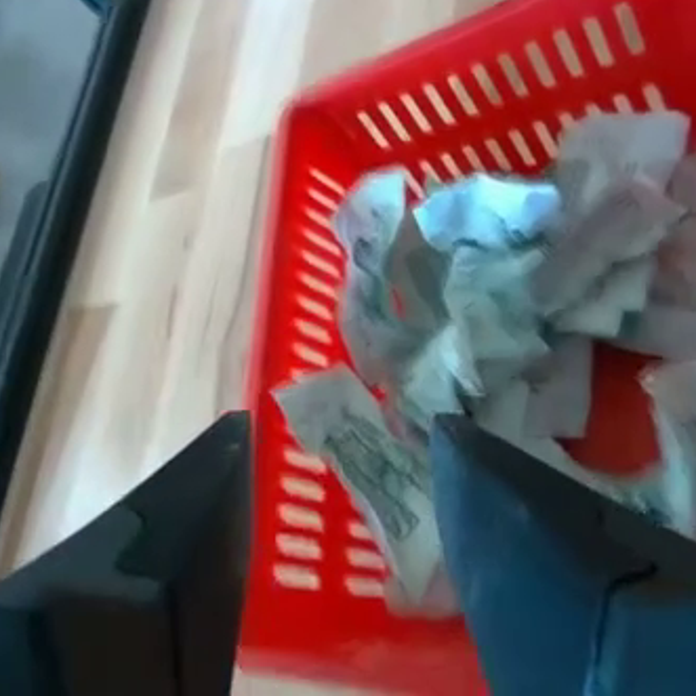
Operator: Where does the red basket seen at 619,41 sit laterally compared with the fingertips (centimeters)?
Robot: right: 7.0
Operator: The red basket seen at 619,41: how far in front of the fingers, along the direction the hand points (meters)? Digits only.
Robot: 0.077
